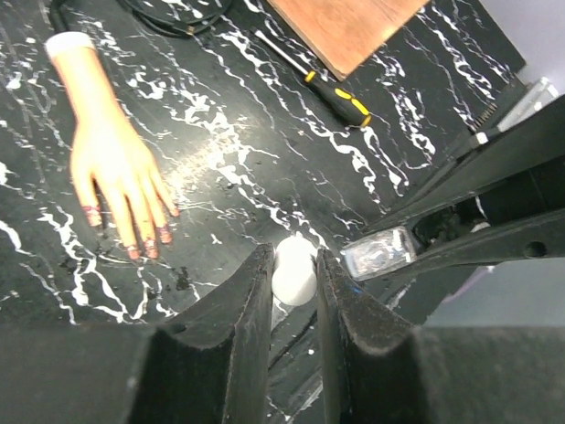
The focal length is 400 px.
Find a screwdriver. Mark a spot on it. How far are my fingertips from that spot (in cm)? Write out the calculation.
Where the fingertips would meet: pixel (293, 255), depth ≈ 14.9 cm
Screwdriver: pixel (346, 104), depth ≈ 53.7 cm
Forward = object depth − fingertip depth = 53.7 − 14.9 = 38.8 cm
Right of the fingertips ≈ 6.5 cm
Down from the fingertips ≈ -15.9 cm
Total distance = √(forward² + right² + down²) = √(38.8² + 6.5² + (-15.9)²) = 42.4 cm
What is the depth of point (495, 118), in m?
0.652
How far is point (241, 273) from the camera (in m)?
0.112
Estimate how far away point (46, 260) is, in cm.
42.9
